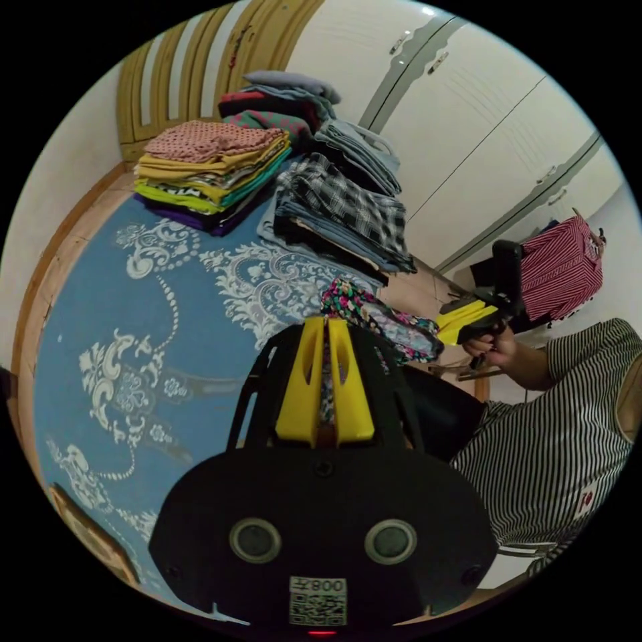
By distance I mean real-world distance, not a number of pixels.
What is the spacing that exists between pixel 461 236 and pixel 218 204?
224.7cm

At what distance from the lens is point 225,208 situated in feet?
1.69

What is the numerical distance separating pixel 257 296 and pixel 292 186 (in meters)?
0.36

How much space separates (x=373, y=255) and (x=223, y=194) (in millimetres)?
538

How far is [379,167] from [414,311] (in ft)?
4.87

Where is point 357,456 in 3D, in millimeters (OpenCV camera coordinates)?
(10, 40, 51)

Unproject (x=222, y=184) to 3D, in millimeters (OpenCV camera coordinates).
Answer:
(-304, -429, 414)

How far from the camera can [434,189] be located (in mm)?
1249

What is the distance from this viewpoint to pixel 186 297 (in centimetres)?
50.1

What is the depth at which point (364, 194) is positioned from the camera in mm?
604

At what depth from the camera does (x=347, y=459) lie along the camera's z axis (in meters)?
0.05

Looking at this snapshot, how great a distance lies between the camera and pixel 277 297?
617 mm

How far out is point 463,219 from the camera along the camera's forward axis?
1.41m

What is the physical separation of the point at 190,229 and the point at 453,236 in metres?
2.31

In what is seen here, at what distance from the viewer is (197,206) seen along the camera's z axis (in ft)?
1.54

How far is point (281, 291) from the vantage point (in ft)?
2.06

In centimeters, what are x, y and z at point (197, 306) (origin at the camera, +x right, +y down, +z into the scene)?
(-39.6, -6.8, 50.9)

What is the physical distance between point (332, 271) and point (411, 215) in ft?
4.93
